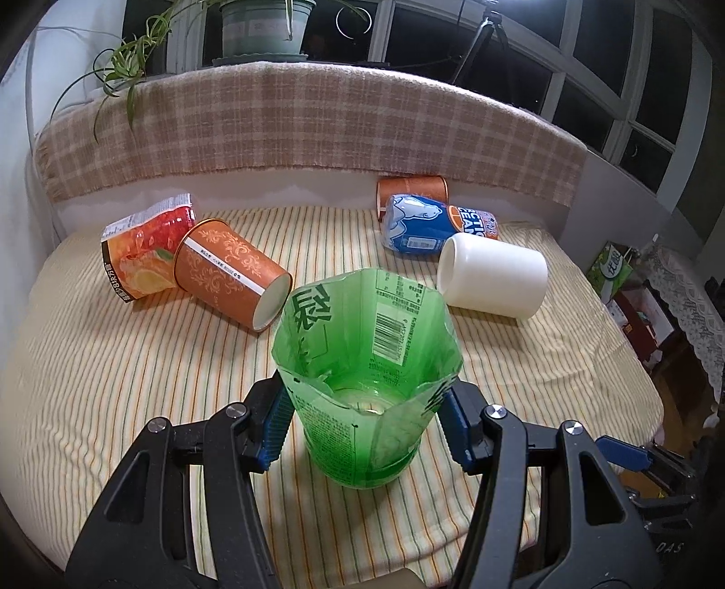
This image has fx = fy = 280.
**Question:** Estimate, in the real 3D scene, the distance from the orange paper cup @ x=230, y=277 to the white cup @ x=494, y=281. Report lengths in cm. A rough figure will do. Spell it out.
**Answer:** Twenty-one centimetres

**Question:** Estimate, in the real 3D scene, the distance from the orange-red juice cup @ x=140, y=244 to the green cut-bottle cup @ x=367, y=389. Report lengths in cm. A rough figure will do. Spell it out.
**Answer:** Twenty-one centimetres

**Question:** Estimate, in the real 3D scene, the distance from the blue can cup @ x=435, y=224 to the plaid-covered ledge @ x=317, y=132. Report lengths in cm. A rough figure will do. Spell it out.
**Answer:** Seventeen centimetres

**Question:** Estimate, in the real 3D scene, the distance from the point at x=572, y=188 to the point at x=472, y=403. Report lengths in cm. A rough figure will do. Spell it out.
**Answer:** Fifty-one centimetres

